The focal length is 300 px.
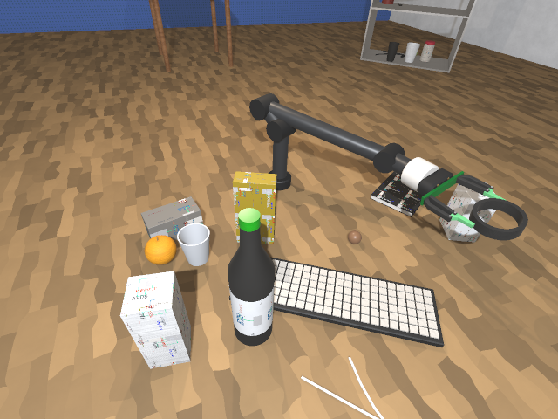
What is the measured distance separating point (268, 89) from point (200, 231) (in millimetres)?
1156

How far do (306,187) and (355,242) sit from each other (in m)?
0.275

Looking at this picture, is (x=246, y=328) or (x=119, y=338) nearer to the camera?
(x=246, y=328)

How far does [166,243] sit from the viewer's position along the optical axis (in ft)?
2.264

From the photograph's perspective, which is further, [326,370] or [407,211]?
[407,211]

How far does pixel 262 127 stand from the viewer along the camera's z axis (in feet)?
4.234

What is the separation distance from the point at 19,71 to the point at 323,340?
2.165 meters

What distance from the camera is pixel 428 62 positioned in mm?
2129

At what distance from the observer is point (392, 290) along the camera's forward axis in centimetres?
66.9

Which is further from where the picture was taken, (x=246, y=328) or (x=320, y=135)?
(x=320, y=135)

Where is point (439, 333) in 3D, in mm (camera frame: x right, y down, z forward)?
(317, 245, 599)

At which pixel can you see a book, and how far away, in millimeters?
(398,195), 934 millimeters

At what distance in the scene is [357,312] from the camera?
0.626m

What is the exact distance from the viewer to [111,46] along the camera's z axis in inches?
85.48

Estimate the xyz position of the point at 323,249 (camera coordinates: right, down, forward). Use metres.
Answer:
(0.112, 0.101, 0.776)

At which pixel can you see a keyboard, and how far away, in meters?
(357, 301), 0.644 meters

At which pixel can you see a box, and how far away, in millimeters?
(157, 319), 449 millimeters

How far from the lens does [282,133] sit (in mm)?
823

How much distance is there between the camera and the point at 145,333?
0.468 metres

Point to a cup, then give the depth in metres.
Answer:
[192,237], 0.728 metres

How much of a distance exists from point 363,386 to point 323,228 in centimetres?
39.9
